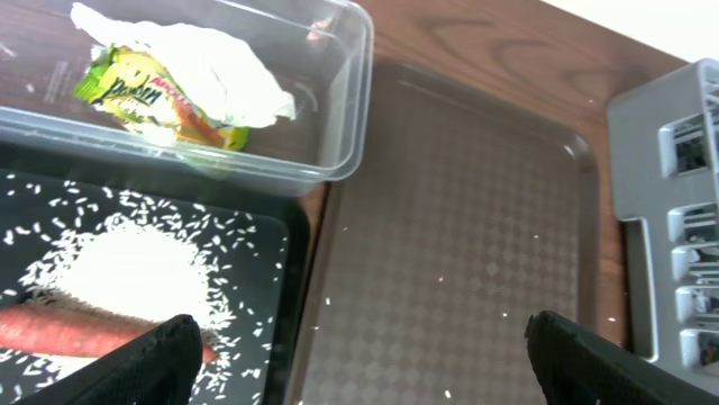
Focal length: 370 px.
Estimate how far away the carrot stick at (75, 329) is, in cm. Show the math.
Physical span: about 2.6 cm
Edges: (73, 355), (77, 312)
Apparent span = sqrt((77 - 73)^2 + (355 - 312)^2) = 43 px
Distance from the camera = focal length * physical span / apparent span = 370 * 2.6 / 43 = 22.4 cm
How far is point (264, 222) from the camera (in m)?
0.300
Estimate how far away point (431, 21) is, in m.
0.408
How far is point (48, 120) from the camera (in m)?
0.185
